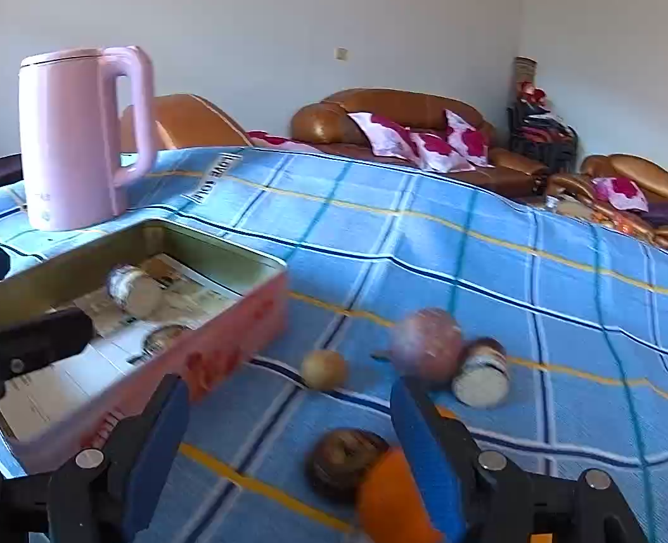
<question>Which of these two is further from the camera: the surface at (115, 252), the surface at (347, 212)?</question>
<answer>the surface at (347, 212)</answer>
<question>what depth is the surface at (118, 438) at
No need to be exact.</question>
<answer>about 7 centimeters</answer>
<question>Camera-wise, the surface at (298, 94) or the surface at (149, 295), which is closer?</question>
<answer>the surface at (149, 295)</answer>
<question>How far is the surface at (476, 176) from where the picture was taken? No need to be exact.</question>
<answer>about 253 centimeters</answer>
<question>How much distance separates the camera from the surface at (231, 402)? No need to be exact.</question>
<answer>about 20 centimeters</answer>
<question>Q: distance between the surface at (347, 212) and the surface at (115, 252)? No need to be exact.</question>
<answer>about 24 centimeters</answer>
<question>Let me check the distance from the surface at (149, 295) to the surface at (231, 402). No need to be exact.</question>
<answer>about 11 centimeters</answer>
